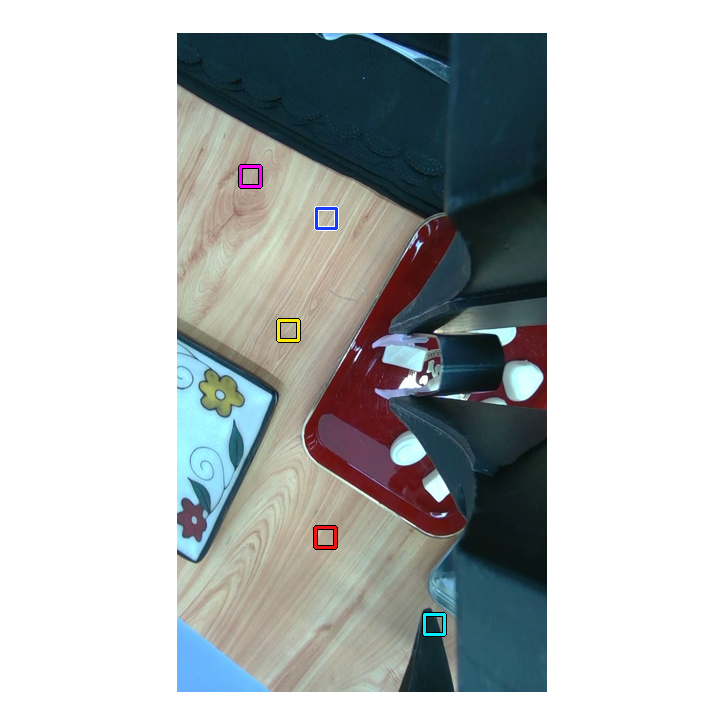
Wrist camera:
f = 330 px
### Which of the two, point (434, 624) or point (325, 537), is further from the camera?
point (325, 537)

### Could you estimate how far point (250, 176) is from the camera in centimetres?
~29.5 centimetres

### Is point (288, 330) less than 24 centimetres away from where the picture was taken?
no

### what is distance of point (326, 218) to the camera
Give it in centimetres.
~28.8 centimetres

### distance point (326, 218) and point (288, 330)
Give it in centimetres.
~10.4 centimetres

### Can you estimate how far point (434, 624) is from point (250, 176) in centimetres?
~42.1 centimetres

